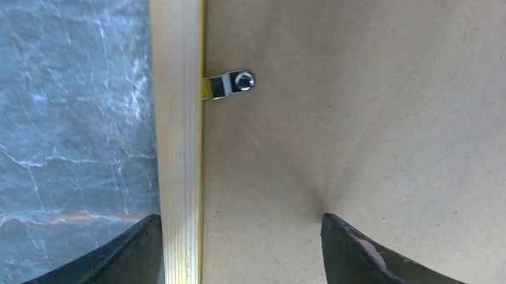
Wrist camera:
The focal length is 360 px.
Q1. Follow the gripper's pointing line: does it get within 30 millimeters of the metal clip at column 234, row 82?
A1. No.

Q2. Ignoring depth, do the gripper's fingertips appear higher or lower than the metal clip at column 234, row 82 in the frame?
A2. Lower.

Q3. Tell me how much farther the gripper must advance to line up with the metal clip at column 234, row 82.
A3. 0.030 meters.

